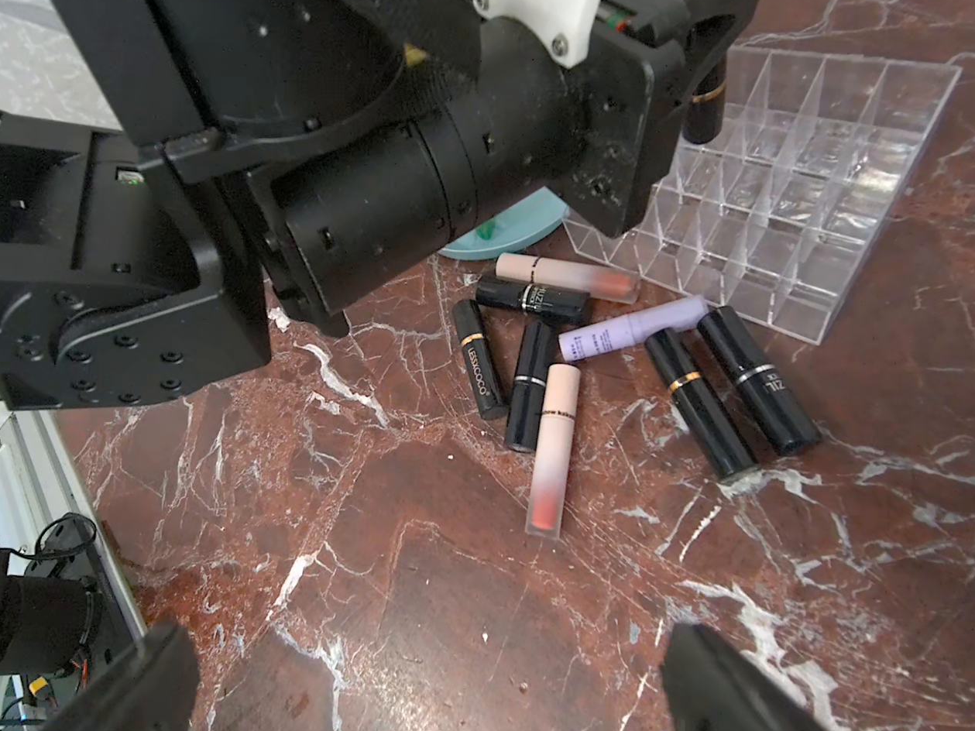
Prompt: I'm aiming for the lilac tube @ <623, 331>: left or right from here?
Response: Right, no doubt.

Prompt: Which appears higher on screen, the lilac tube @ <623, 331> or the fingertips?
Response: In the 2D image, the lilac tube @ <623, 331> appears higher than the fingertips.

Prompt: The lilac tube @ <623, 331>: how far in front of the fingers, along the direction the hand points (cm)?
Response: 21.3 centimeters.

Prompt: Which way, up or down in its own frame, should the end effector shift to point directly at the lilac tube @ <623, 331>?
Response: It's down.

